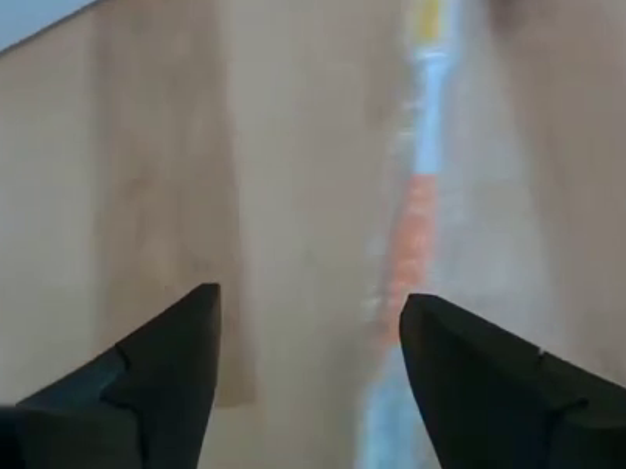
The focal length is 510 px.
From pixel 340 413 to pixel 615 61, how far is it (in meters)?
0.14

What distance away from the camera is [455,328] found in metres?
0.08

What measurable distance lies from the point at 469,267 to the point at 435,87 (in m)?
0.06

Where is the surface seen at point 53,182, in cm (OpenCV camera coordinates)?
(-8.5, -1.7, 15.8)

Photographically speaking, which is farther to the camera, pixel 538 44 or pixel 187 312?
pixel 538 44

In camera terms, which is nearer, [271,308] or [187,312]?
[187,312]

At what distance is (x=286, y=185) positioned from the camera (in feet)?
0.51

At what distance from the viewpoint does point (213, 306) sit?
3.76 inches

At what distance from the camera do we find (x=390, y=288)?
0.489 ft

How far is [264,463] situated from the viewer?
0.457 ft

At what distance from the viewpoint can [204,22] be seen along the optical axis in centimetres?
16.9

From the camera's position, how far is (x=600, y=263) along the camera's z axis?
15.0cm

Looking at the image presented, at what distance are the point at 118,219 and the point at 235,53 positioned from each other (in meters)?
0.07

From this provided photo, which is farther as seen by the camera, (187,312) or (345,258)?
(345,258)

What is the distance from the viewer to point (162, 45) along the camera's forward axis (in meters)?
0.17

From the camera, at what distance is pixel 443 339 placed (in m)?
0.09

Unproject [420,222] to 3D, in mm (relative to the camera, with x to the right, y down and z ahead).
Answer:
(31, -4, 153)

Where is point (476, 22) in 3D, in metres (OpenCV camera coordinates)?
(0.053, -0.069, 0.167)

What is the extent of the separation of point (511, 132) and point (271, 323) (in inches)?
3.66

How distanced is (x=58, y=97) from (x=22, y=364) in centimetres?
8.9

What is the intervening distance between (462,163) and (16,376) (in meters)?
0.15
